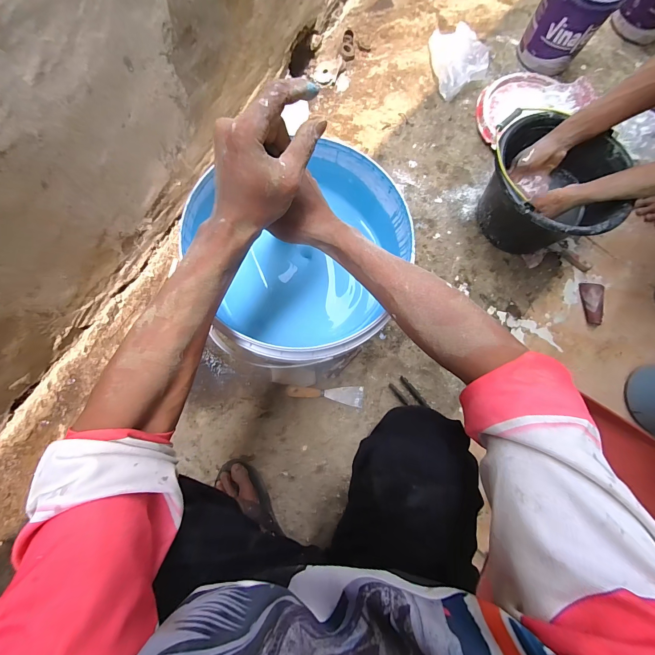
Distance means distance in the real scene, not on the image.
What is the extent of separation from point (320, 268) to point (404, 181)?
485 millimetres

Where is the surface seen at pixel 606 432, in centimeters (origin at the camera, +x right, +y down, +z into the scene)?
(64.3, 24.3, 72.1)

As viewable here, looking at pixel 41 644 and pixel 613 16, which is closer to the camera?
pixel 41 644

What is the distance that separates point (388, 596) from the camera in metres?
0.232

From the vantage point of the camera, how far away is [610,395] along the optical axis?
76.1 cm

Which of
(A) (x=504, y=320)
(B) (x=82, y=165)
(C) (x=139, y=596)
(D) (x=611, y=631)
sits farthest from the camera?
(A) (x=504, y=320)

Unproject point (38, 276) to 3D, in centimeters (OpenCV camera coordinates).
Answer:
(-50.1, -8.8, 54.3)

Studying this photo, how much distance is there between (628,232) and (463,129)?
1.772 ft

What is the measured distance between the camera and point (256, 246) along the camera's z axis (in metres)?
0.500

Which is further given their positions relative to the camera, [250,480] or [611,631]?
[250,480]

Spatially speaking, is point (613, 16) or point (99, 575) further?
point (613, 16)

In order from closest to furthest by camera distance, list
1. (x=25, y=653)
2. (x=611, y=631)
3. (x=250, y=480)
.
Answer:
(x=611, y=631) < (x=25, y=653) < (x=250, y=480)

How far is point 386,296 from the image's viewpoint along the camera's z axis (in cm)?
32.5

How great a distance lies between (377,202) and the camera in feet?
1.569

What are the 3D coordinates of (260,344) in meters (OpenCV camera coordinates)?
(-0.083, 0.021, 0.391)

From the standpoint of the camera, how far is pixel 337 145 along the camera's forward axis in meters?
0.443

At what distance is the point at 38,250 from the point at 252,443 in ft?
1.724

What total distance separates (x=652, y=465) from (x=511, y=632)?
77.5 cm

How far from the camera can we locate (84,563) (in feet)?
0.679

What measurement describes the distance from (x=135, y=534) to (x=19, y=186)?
0.516m

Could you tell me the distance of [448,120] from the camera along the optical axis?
897 millimetres

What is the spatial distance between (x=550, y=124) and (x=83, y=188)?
3.111 ft

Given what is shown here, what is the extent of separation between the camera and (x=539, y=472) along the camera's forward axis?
8.38 inches
